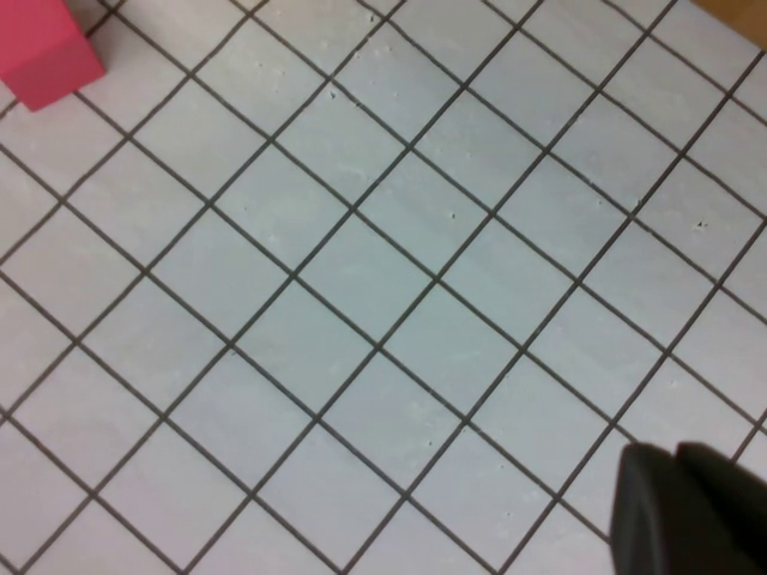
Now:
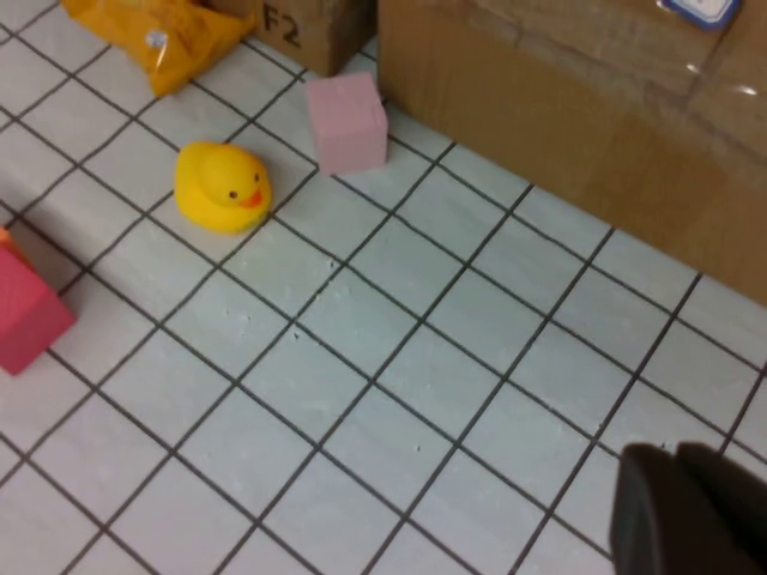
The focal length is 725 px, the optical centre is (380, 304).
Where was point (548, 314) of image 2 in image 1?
[598, 86]
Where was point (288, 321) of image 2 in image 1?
[324, 79]
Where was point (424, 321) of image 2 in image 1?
[467, 87]
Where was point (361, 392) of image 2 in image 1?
[398, 157]
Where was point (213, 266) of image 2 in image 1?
[245, 14]
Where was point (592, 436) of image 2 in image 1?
[629, 212]
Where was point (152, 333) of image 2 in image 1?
[184, 83]
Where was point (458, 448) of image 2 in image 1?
[493, 218]
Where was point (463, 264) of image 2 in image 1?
[513, 25]
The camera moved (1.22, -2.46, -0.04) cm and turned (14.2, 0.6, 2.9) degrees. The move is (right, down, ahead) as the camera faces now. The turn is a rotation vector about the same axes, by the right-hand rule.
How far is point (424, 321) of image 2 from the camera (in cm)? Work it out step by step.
In image 1: (467, 87)
Lens distortion: small
Without the rotation = (467, 87) rotated by (-14.2, -0.6, -2.9) degrees = (450, 269)
Parallax in y = 269 - 321 = -52 px
Pixels from centre = 269 - 304 = -35 px
Depth = (focal length · move down - pixels from centre · move ahead) / parallax = (725 · (-2.46) - (-35) · (-0.04)) / (-52) = (-1783.5 - 1.4) / (-52) = -1784.9 / (-52) = 34.3 cm
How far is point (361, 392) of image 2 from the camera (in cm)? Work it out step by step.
In image 1: (398, 157)
Lens distortion: small
Without the rotation = (398, 157) rotated by (-14.2, -0.6, -2.9) degrees = (387, 338)
Parallax in y = 338 - 392 = -54 px
Pixels from centre = 338 - 304 = 34 px
Depth = (focal length · move down - pixels from centre · move ahead) / parallax = (725 · (-2.46) - 34 · (-0.04)) / (-54) = (-1783.5 - (-1.36)) / (-54) = -1782.14 / (-54) = 33.0 cm
